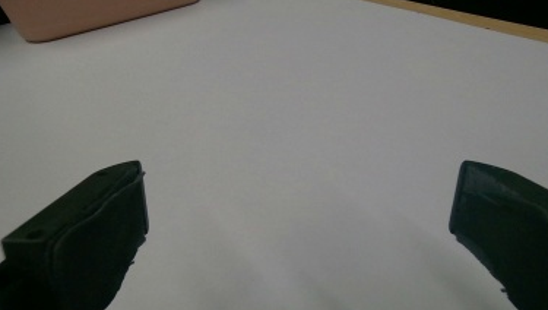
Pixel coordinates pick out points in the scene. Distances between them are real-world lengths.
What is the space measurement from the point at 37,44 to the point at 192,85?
0.816 feet

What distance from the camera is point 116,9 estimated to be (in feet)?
1.346

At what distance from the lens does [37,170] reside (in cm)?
20.3

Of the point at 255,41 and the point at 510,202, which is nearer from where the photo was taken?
the point at 510,202

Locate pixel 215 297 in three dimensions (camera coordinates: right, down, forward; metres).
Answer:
(-0.024, 0.060, 0.133)

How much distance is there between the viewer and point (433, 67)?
27.6 centimetres

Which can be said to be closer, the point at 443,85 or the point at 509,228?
the point at 509,228

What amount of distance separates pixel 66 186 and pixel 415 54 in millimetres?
303

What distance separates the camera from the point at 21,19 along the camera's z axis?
36.1cm

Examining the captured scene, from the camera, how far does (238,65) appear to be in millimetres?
302

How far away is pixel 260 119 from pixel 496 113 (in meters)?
0.164

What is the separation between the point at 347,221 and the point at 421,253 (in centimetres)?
3.5

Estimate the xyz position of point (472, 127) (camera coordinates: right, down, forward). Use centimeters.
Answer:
(13.0, -1.8, 20.8)

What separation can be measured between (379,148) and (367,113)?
0.130 ft

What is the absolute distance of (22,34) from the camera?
14.70 inches

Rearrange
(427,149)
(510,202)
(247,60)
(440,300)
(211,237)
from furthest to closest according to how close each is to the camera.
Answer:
(247,60) → (427,149) → (211,237) → (440,300) → (510,202)

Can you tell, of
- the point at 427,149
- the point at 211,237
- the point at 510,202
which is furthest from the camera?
the point at 427,149

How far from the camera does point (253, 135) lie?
0.216 m

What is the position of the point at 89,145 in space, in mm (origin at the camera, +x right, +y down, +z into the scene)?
(-129, -7, 220)

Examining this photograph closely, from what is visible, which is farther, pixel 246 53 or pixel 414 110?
pixel 246 53

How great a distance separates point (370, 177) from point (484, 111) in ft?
0.360

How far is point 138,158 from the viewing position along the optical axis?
20.6 centimetres

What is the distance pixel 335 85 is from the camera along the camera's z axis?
0.260 m
